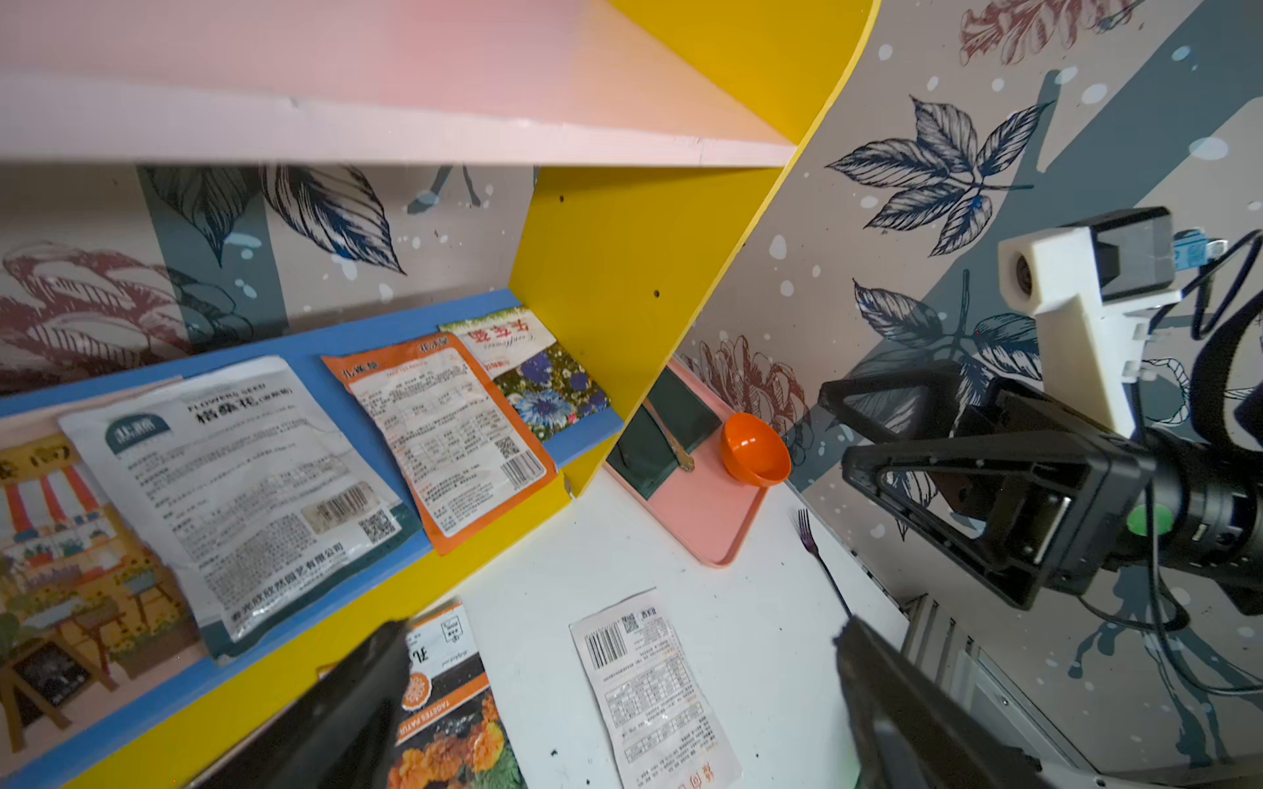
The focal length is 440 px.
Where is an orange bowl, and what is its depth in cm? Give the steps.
Pixel: (751, 451)
Opposite edges: (722, 442), (790, 460)
Size in the image = √((790 − 722)² + (460 − 442)²) = 70 px
Physical size ≈ 10.3 cm
Distance from the camera = focal length × physical size / size in the image = 440 × 10.3 / 70 = 64.7 cm
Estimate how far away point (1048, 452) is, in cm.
16.4
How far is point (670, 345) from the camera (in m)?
0.38
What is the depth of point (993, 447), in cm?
17.5
